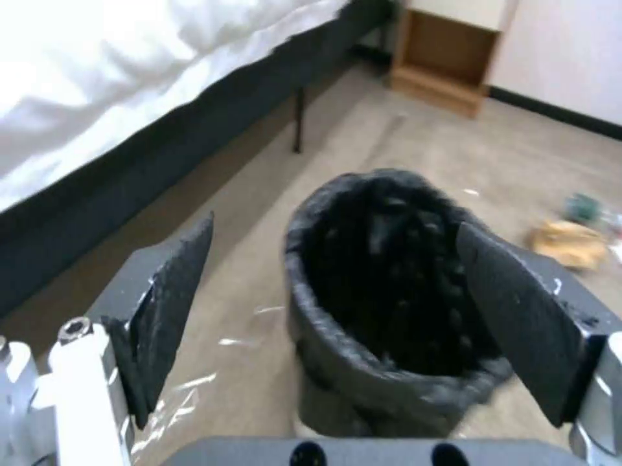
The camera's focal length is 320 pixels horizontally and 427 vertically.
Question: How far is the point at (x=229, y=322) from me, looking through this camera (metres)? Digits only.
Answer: 0.603

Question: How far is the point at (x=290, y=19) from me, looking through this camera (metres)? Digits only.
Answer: 0.612

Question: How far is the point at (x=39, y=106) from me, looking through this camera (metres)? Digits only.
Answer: 0.279

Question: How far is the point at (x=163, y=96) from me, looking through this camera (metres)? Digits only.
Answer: 0.404

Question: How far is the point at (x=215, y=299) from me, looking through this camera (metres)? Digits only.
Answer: 0.632

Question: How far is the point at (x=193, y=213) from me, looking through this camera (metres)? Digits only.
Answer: 0.779

